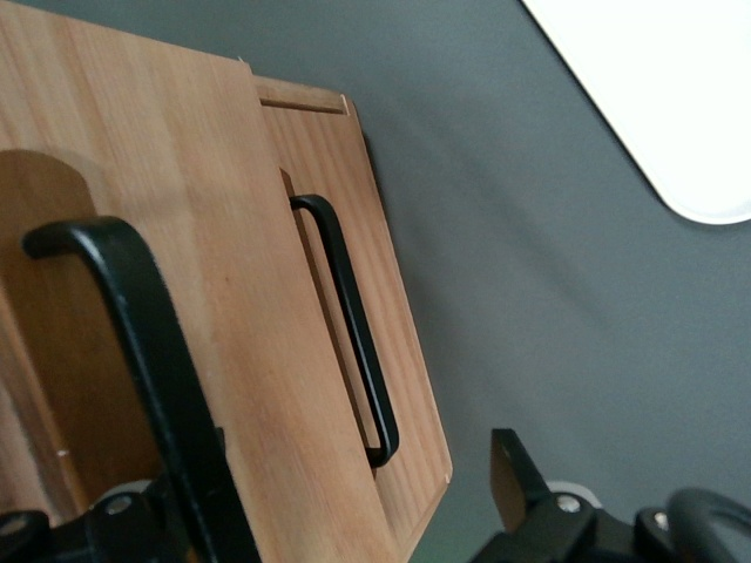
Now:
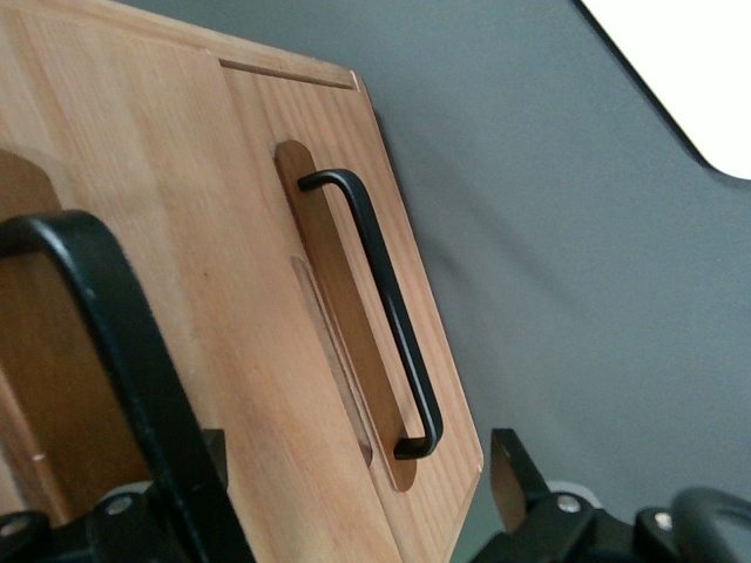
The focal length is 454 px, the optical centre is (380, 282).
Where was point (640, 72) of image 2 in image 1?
[608, 114]
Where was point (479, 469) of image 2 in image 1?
[446, 479]
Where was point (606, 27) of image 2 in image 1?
[577, 70]
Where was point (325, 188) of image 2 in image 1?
[301, 211]
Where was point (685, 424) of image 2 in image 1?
[642, 451]
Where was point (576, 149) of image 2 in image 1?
[548, 182]
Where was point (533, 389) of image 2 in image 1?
[501, 408]
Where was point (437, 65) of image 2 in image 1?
[422, 94]
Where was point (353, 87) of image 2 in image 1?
[343, 111]
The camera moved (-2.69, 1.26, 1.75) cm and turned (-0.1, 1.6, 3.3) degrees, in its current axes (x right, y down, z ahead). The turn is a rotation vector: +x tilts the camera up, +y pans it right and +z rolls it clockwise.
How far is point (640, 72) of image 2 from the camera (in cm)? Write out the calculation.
Same point in image 1: (608, 114)
Lens distortion: small
With the camera's turn undone = (608, 114) rotated by (0.1, -1.6, -3.3) degrees = (583, 103)
Parallax in x = 583 - 640 = -57 px
Pixels from centre = 583 - 380 = 203 px
Depth = (focal length * move right - pixels from centre * move ahead) / parallax = (454 * (-2.69) - 203 * 1.75) / (-57) = (-1221.26 - 355.25) / (-57) = -1576.51 / (-57) = 27.7 cm
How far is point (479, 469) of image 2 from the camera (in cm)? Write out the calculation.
Same point in image 1: (446, 479)
Lens distortion: small
With the camera's turn undone = (446, 479) rotated by (0.1, -1.6, -3.3) degrees = (444, 474)
Parallax in x = 444 - 479 = -35 px
Pixels from centre = 444 - 380 = 64 px
Depth = (focal length * move right - pixels from centre * move ahead) / parallax = (454 * (-2.69) - 64 * 1.75) / (-35) = (-1221.26 - 112) / (-35) = -1333.26 / (-35) = 38.1 cm
